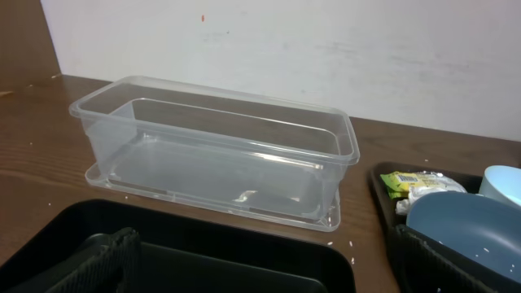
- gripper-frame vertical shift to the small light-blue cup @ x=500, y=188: down by 0.127 metres
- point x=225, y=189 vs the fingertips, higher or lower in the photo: higher
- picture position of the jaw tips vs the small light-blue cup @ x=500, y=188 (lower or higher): lower
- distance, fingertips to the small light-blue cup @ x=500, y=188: 0.398 metres
